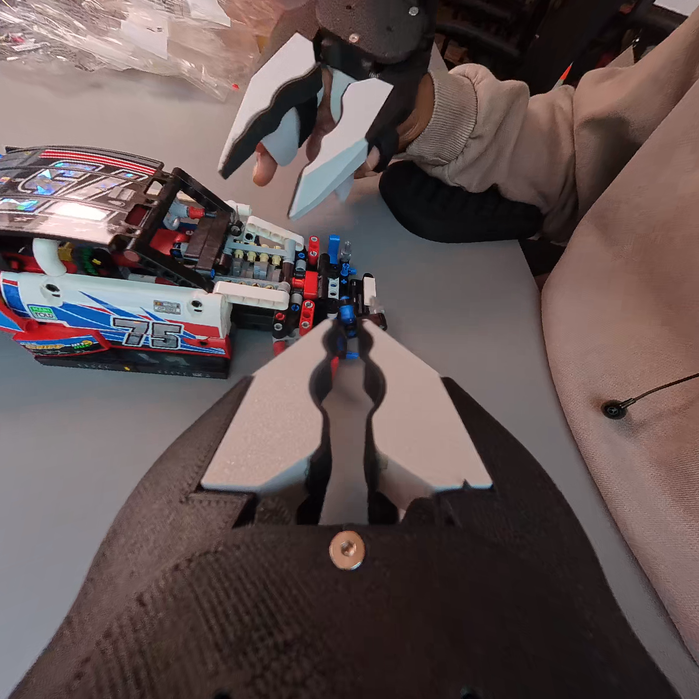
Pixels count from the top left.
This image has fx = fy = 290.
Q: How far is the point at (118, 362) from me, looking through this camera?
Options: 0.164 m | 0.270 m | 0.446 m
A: 0.164 m
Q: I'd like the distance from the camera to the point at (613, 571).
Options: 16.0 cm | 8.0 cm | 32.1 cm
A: 16.0 cm
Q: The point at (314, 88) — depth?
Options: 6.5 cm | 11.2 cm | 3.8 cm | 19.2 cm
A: 19.2 cm
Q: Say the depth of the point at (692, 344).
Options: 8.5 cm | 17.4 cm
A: 17.4 cm
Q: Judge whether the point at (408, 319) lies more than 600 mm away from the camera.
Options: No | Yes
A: No
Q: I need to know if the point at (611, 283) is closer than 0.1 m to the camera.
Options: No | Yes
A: No
